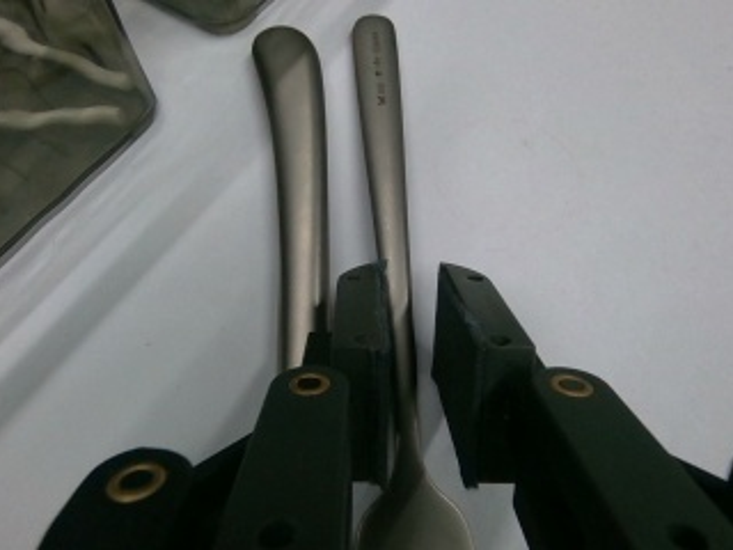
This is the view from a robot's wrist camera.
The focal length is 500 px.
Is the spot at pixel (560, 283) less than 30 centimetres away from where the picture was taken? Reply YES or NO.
YES
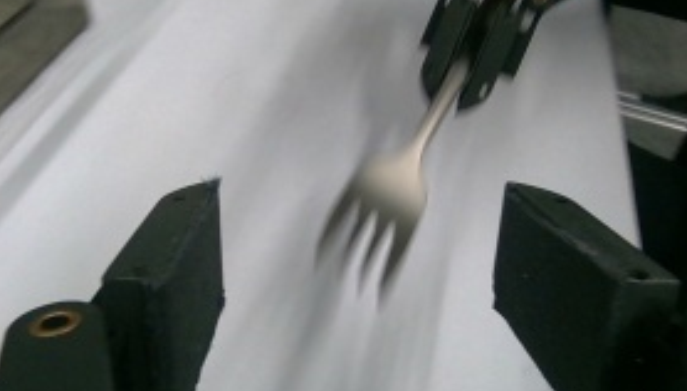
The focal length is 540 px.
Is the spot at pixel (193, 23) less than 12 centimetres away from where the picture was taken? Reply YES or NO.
NO
